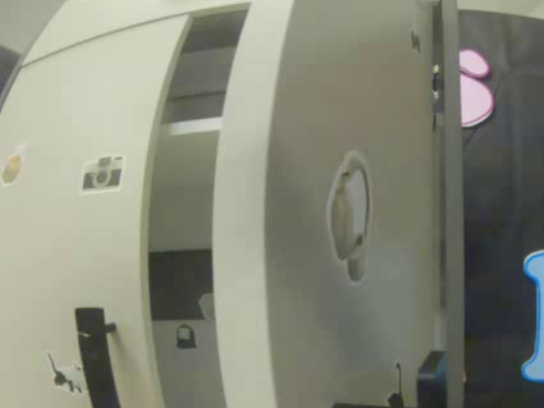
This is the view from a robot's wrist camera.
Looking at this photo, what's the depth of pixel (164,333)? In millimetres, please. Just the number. 564
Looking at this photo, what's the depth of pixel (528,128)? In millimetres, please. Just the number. 670
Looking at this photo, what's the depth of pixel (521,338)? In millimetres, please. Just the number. 588
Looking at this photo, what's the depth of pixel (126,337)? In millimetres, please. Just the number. 257
